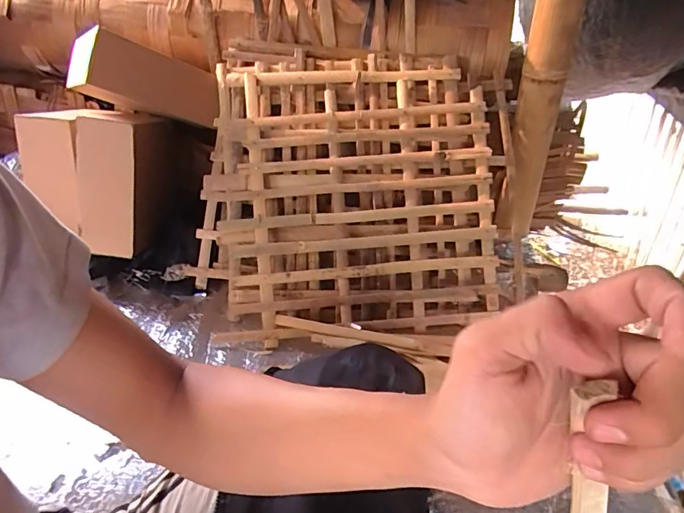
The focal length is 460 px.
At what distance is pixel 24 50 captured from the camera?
1.029 metres

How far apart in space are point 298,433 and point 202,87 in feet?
2.604

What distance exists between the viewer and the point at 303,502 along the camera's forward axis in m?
0.441

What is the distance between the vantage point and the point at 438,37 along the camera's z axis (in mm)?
928

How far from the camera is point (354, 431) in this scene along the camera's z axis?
26.4 cm

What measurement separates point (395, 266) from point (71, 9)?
2.925ft

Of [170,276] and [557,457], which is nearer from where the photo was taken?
[557,457]

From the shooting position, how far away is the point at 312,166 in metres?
0.865

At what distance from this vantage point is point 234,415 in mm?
314

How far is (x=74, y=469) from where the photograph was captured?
619mm

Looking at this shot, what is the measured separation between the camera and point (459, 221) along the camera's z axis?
0.872m

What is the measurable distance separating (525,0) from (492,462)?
189.1 centimetres

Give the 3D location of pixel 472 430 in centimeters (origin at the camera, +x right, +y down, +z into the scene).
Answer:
(5.6, 7.5, 19.6)

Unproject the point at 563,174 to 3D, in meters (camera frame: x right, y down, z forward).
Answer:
(0.534, -0.199, 1.103)

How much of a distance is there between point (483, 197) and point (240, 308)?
0.495 m

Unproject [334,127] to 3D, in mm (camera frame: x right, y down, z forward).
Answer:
(-15, -250, 884)

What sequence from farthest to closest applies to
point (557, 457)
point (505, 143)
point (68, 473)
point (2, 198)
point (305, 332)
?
1. point (505, 143)
2. point (305, 332)
3. point (68, 473)
4. point (2, 198)
5. point (557, 457)

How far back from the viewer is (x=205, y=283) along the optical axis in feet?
3.048

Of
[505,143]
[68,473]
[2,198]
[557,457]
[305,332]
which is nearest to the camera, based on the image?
[557,457]

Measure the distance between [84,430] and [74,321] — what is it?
45.8 cm

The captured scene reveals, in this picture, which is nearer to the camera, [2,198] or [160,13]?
[2,198]

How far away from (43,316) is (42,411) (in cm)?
48.3

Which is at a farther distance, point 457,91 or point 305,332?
point 457,91
